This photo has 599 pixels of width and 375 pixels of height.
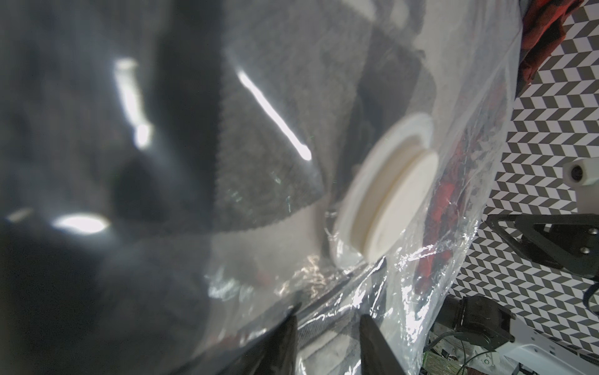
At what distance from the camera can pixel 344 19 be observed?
0.06 metres

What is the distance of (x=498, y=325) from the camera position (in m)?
0.38

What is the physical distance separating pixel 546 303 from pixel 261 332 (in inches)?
34.02

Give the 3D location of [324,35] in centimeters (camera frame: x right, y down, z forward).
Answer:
(0.5, -3.6, 5.2)

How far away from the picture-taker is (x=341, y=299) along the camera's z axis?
10.9 cm

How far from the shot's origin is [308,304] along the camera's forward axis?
9.2cm

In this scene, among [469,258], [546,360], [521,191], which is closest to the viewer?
[546,360]

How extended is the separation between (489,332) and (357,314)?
1.403 feet

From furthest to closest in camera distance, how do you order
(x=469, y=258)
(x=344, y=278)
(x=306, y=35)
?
(x=469, y=258) → (x=344, y=278) → (x=306, y=35)

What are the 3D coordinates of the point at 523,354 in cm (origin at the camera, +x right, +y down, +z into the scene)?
(38.2, 26.6, 36.2)

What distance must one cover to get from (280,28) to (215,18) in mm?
13

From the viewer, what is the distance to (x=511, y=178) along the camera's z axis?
1.736ft

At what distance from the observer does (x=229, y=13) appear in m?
0.04

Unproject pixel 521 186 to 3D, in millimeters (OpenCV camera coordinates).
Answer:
(543, -13, 523)

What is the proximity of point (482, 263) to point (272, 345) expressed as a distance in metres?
0.80

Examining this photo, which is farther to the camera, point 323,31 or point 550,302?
point 550,302

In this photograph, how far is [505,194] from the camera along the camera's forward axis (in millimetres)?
550

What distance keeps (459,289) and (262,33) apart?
0.93m

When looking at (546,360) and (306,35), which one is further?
(546,360)

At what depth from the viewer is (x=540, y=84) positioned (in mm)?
435

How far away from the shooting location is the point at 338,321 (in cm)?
11.2

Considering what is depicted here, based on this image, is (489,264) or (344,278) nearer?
(344,278)

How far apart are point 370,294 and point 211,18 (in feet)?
0.47
